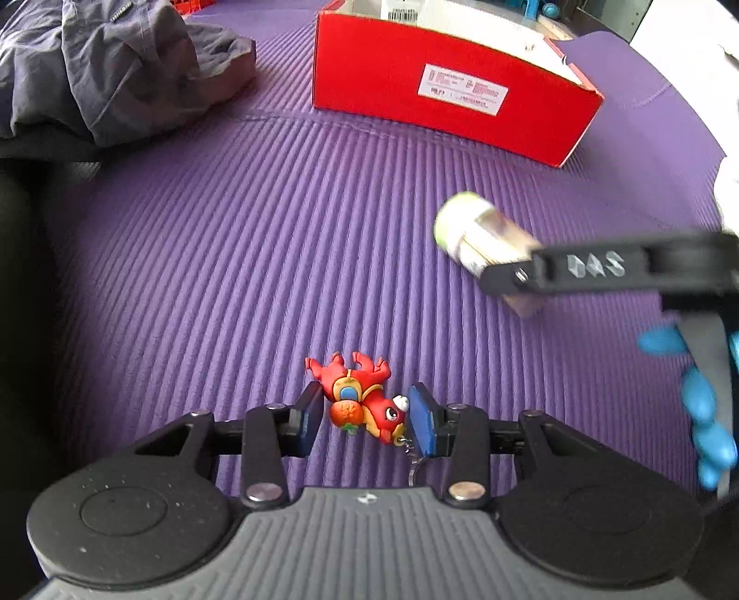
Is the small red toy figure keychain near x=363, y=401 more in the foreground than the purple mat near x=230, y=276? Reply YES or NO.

YES

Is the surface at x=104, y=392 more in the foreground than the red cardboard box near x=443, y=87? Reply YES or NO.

YES

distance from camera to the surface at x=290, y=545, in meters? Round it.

0.05 m, roughly.

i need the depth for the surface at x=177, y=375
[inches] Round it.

I'd say 7 in.

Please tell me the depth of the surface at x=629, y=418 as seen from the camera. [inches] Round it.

About 8 in from the camera.

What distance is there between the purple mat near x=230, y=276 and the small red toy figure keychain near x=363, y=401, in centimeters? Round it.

They're about 13 cm apart.

